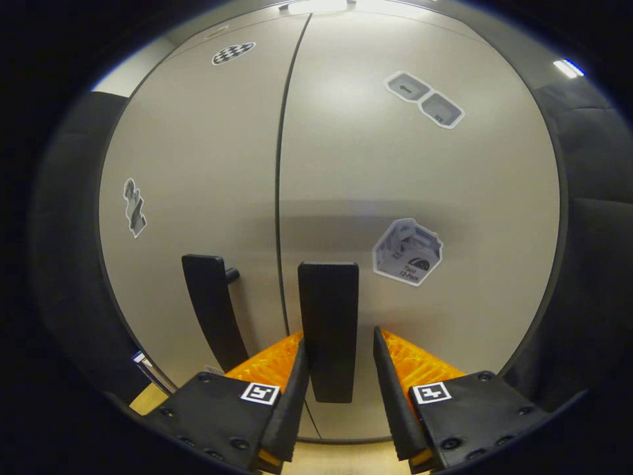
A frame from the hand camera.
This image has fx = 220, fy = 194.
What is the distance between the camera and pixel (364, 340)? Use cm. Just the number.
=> 13.3
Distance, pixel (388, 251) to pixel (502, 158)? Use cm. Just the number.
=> 11.8
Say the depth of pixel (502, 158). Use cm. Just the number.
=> 9.9
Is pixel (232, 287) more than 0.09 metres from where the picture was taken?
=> Yes
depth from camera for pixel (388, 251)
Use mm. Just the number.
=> 120
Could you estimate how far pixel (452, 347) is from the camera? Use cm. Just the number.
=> 12.9
